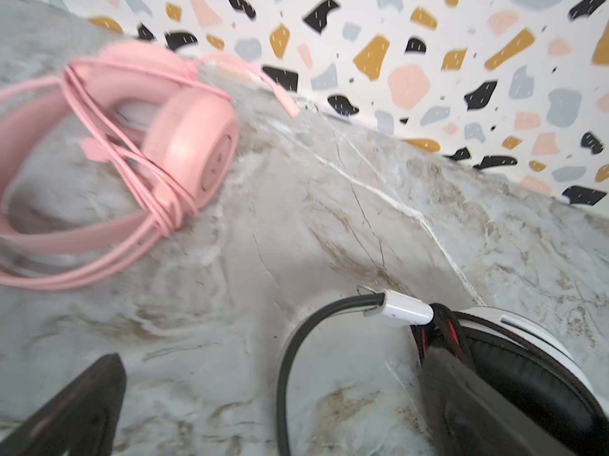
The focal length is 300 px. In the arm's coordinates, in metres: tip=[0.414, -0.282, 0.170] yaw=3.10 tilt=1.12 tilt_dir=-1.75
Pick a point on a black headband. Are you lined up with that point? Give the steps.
Black headband: pixel (284, 383)
Where the gripper would land if it went straight down: (215, 412)
Error right in the image ≈ 0.049 m
Error up in the image ≈ 0.017 m
Image right, in the arm's axes = (cos(yaw), sin(yaw)) = (cos(3.10), sin(3.10)) = (-0.999, 0.042)
Image up, in the arm's axes = (-sin(yaw), cos(yaw)) = (-0.042, -0.999)
Move = error right · image right + error up · image up = 0.049 · (-0.999, 0.042) + 0.017 · (-0.042, -0.999) = (-0.050, -0.015) m
Target = tip + move = (0.414, -0.282) + (-0.050, -0.015) = (0.364, -0.297) m
Distance to move = √((-0.050)² + (-0.015)²) = 0.052 m
Lined up (within 0.02 m)? 0.052 ≥ 0.02, so no
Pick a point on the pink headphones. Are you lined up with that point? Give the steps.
Pink headphones: pixel (186, 136)
Where the gripper would land if it went straight down: (215, 412)
Error right in the image ≈ -0.048 m
Error up in the image ≈ 0.154 m
Image right, in the arm's axes = (cos(yaw), sin(yaw)) = (cos(3.10), sin(3.10)) = (-0.999, 0.042)
Image up, in the arm's axes = (-sin(yaw), cos(yaw)) = (-0.042, -0.999)
Move = error right · image right + error up · image up = -0.048 · (-0.999, 0.042) + 0.154 · (-0.042, -0.999) = (0.041, -0.156) m
Target = tip + move = (0.414, -0.282) + (0.041, -0.156) = (0.455, -0.438) m
Distance to move = √(0.041² + (-0.156)²) = 0.161 m
Lined up (within 0.02 m)? 0.161 ≥ 0.02, so no
